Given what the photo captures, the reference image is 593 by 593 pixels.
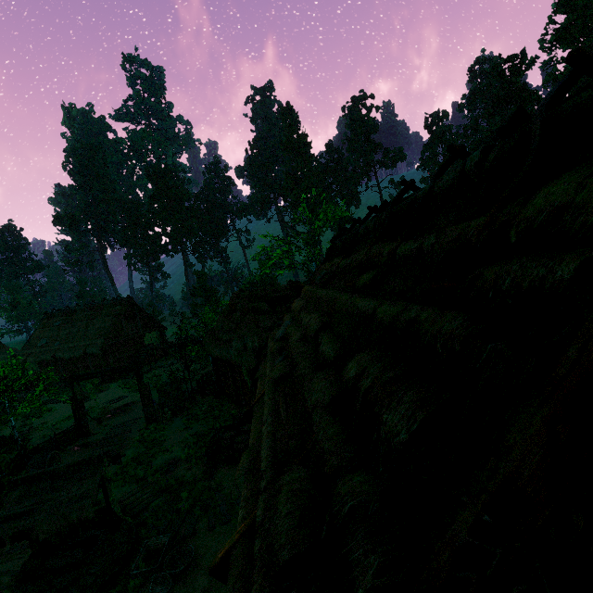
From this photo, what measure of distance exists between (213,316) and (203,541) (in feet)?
45.7

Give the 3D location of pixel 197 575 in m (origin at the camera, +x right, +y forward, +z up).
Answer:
(-2.40, 7.21, -6.79)

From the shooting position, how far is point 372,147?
165 ft

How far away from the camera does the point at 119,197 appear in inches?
2215

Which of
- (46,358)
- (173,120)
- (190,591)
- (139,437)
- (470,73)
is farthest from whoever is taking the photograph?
(173,120)

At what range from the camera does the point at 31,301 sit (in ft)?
189

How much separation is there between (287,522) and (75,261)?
219ft

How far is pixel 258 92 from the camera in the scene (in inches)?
2557

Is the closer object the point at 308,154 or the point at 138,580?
the point at 138,580

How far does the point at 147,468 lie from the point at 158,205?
5065 centimetres

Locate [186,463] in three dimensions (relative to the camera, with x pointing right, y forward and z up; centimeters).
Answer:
(-447, 1207, -681)

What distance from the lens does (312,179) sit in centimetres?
5400

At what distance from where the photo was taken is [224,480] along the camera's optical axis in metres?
10.6

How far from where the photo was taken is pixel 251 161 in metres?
58.3

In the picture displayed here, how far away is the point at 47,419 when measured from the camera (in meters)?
21.4

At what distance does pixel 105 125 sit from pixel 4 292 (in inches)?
1728

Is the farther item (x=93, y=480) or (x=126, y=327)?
(x=126, y=327)

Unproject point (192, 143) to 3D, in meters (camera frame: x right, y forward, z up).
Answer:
(-25.60, 72.81, 37.66)

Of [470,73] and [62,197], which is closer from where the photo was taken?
[470,73]

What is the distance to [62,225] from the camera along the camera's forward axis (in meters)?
52.3

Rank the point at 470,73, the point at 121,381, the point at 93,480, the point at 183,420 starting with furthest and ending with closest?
the point at 470,73
the point at 121,381
the point at 183,420
the point at 93,480

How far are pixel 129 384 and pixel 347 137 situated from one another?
52646 millimetres

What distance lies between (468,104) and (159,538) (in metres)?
62.9
